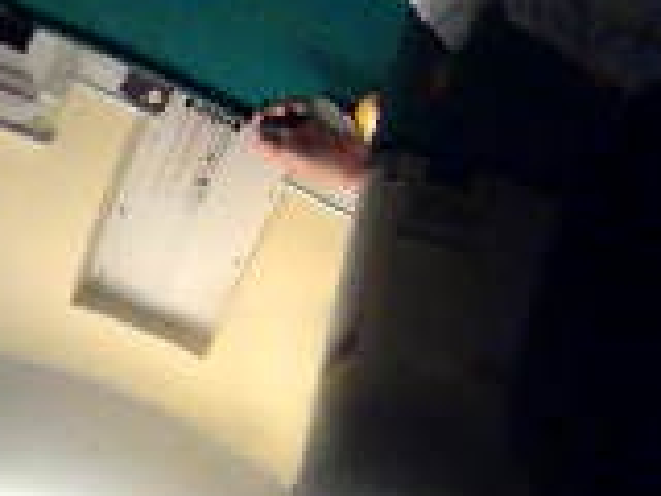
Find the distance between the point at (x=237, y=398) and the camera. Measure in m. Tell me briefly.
The depth of the point at (x=237, y=398) is 2.878m.
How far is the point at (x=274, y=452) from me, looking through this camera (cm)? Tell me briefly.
From the lens, the point at (x=274, y=452) is about 284.4cm away.
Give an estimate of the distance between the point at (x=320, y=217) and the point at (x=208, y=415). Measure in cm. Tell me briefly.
A string stretched from the point at (x=320, y=217) to the point at (x=208, y=415) would measure 229.5cm.
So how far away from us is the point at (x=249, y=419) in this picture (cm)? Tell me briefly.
From the lens, the point at (x=249, y=419) is about 287.3cm away.
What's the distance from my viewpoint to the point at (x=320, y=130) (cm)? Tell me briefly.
Relative to the camera, the point at (x=320, y=130) sits at a depth of 34.9cm.
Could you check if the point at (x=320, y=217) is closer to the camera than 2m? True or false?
False.
